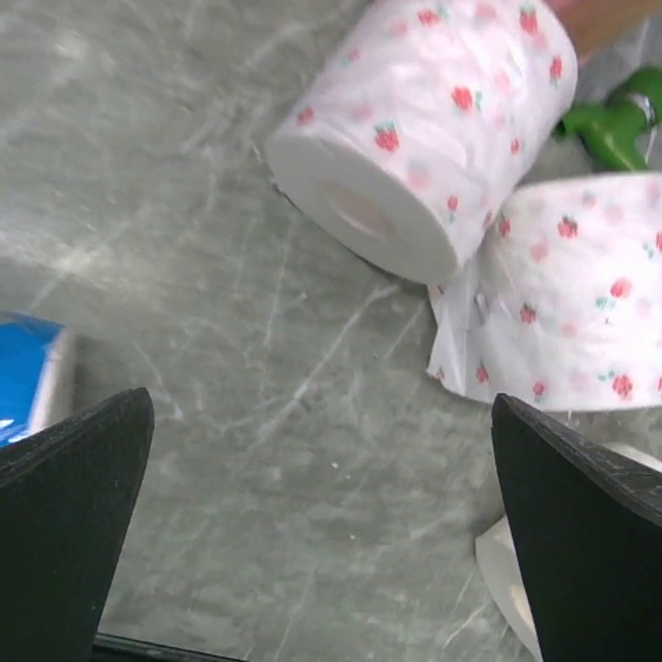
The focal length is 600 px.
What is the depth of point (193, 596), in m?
0.320
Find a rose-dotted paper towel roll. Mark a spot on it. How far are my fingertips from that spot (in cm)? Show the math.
Where the fingertips would meet: pixel (320, 404), depth ~ 14.9 cm
Rose-dotted paper towel roll: pixel (400, 152), depth ~ 24.2 cm
Ahead = object depth - fingertip depth = 24.2 - 14.9 = 9.3 cm
Right of the fingertips ~ 2.9 cm
Down from the fingertips ~ -9.2 cm
Straight-line distance = sqrt(ahead**2 + right**2 + down**2) = sqrt(9.3**2 + 2.9**2 + (-9.2)**2) = 13.4 cm
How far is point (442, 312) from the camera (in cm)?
34.7
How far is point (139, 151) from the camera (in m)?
0.308
